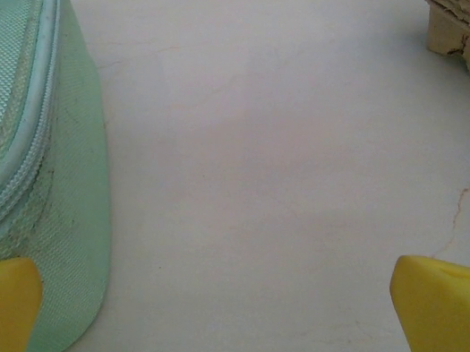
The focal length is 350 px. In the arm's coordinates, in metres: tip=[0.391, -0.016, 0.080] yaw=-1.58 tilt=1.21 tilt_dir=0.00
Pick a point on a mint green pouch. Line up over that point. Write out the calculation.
Mint green pouch: pixel (15, 174)
Going straight down, the gripper lands at: (218, 343)
Gap right in the image: about -0.052 m
Gap up in the image: about 0.020 m
Image right, in the arm's axes = (cos(yaw), sin(yaw)) = (cos(-1.58), sin(-1.58)) = (-0.009, -1.000)
Image up, in the arm's axes = (-sin(yaw), cos(yaw)) = (1.000, -0.009)
Move = gap right * image right + gap up * image up = -0.052 * (-0.009, -1.000) + 0.020 * (1.000, -0.009) = (0.020, 0.052) m
Goal = tip + move = (0.391, -0.016) + (0.020, 0.052) = (0.411, 0.036) m
Length of the move = sqrt(0.020^2 + 0.052^2) = 0.056 m
Lined up before the move (within 0.02 m)? 0.056 >= 0.02, so no
